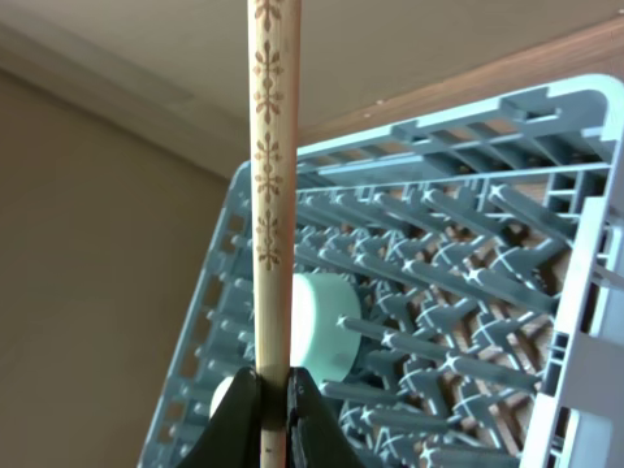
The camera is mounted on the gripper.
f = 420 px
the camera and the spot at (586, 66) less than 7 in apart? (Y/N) N
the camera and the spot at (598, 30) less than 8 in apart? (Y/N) N
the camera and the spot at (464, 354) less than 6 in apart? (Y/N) N
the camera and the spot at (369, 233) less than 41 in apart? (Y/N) Y
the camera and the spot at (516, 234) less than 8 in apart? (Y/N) N
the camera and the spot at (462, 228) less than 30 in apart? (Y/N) Y
